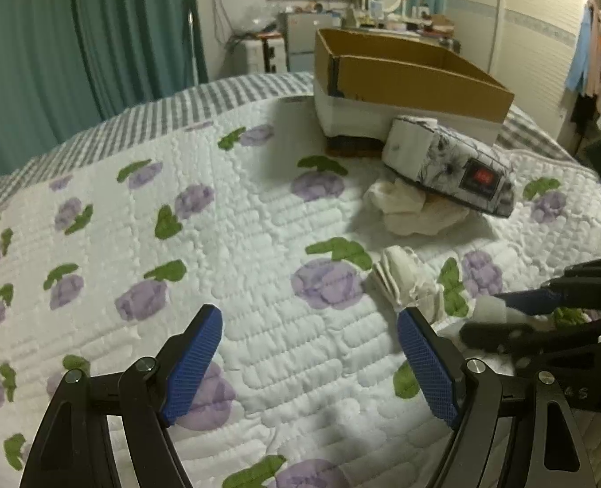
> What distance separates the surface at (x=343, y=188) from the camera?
9.8 inches.
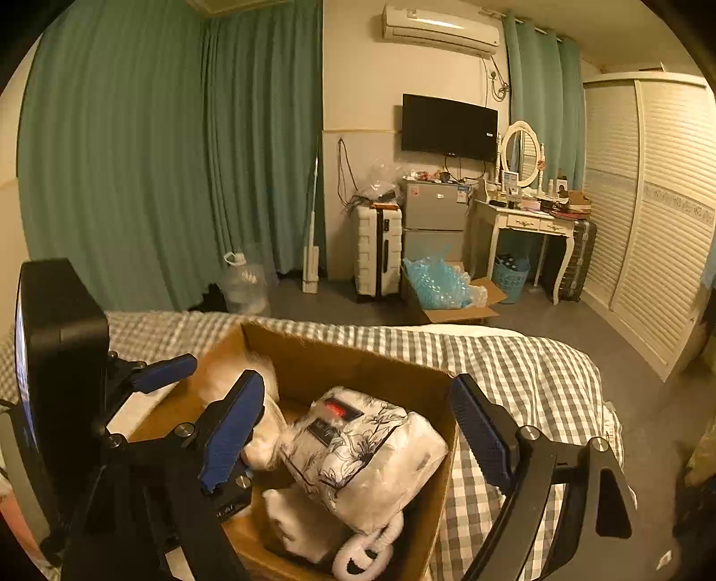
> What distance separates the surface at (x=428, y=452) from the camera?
5.8 inches.
